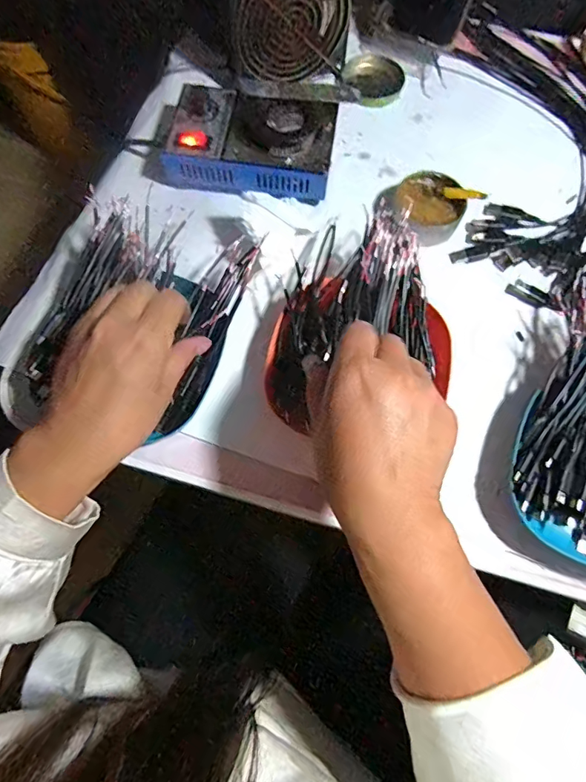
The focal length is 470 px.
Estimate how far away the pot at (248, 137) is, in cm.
43.2
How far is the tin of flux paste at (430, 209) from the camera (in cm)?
43.2
